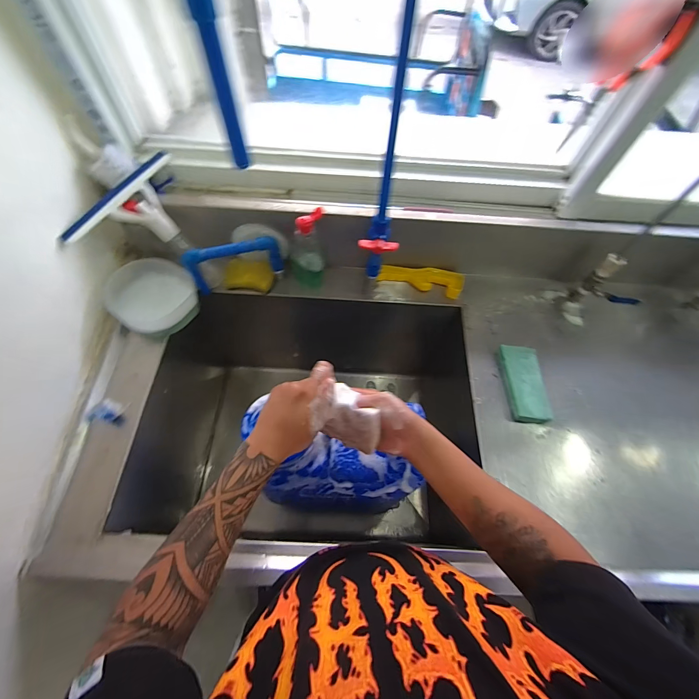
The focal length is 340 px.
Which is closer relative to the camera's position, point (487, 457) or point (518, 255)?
point (487, 457)

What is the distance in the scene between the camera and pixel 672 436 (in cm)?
86.8

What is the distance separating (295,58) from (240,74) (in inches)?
59.99

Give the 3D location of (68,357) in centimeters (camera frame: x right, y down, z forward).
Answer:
(-47.0, 1.4, 56.9)

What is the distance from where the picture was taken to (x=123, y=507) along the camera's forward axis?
550 mm

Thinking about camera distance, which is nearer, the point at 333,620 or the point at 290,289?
the point at 333,620

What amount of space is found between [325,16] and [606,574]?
8.561ft

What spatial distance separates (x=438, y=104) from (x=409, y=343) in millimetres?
1793

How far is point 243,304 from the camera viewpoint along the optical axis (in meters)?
1.061

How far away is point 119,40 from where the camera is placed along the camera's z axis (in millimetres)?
613

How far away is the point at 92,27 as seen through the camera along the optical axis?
514 mm

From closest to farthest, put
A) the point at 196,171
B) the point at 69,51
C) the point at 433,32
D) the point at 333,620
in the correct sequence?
the point at 333,620 < the point at 69,51 < the point at 196,171 < the point at 433,32

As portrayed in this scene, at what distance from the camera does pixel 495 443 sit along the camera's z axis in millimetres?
604

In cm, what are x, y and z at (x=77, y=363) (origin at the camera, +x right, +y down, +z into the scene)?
(-46.9, 2.4, 58.5)

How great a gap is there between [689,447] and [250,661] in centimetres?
105.0

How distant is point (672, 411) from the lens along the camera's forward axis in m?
0.824

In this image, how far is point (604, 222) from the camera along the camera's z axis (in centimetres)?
63.4

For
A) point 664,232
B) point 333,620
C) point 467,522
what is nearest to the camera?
point 333,620

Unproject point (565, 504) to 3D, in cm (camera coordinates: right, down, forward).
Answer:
(35.9, 25.9, 56.5)

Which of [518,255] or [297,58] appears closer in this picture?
[518,255]

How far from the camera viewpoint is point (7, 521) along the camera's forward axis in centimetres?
45.1

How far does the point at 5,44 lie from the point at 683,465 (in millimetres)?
1515

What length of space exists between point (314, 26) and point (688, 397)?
8.004ft
